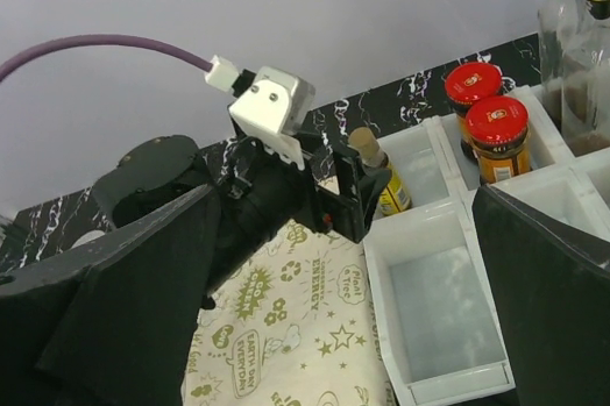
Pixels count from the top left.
<question>How far must the arm move sideways so the gripper is aligned with the cream patterned cloth @ (286, 342) in centimetres?</question>
<answer>6.5 centimetres left</answer>
<question>Lateral offset direction of the red-capped jar @ (496, 120) relative to the TCP: left or right?</question>
<answer>right</answer>
<question>Advance the TCP 49 centimetres along its approach direction: would it remain short of the red-capped jar @ (496, 120)? Answer yes or no.</question>
<answer>no</answer>
